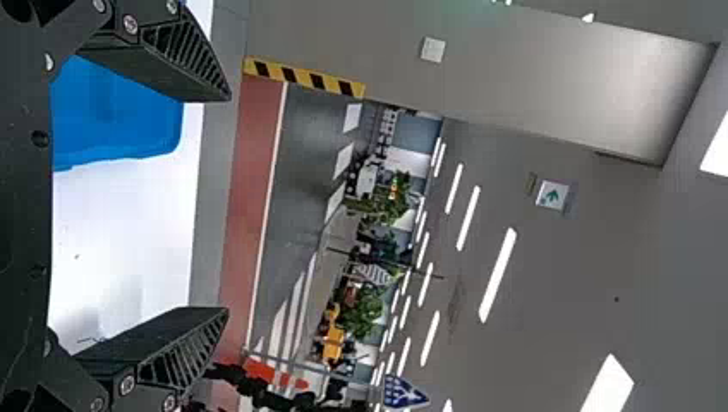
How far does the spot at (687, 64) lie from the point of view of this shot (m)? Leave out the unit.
2.079

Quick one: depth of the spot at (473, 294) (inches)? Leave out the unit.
221.1

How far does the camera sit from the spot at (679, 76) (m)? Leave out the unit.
2.098

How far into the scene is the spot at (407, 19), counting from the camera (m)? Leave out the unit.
2.206

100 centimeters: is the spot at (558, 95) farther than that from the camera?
yes

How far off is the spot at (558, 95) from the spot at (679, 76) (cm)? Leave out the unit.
64.8

